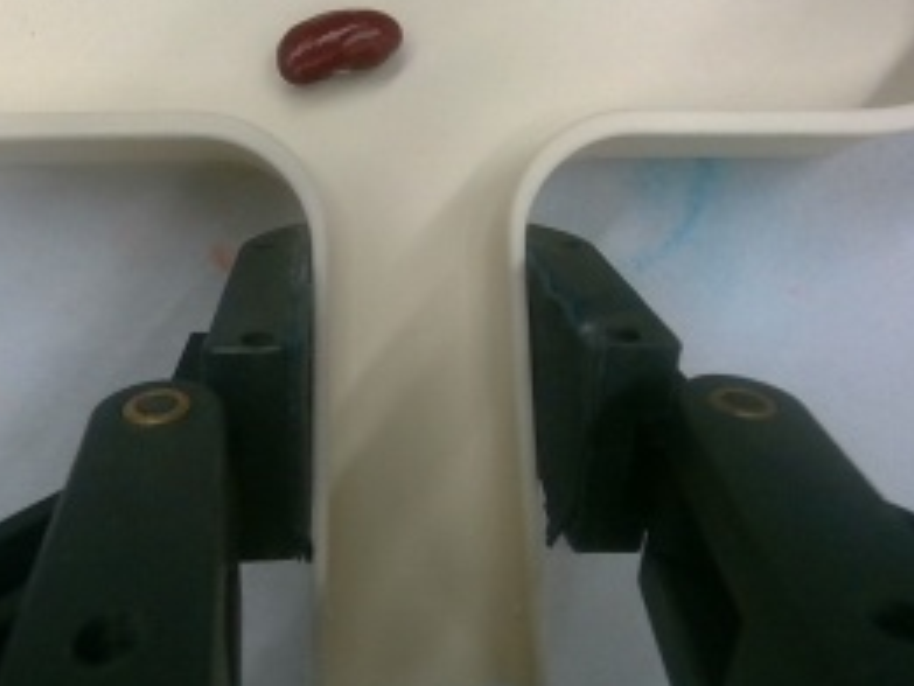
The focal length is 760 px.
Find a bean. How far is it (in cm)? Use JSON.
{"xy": [348, 40], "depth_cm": 9.9}
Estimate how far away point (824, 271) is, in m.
0.110
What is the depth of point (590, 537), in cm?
7.4
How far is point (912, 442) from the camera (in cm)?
10.9
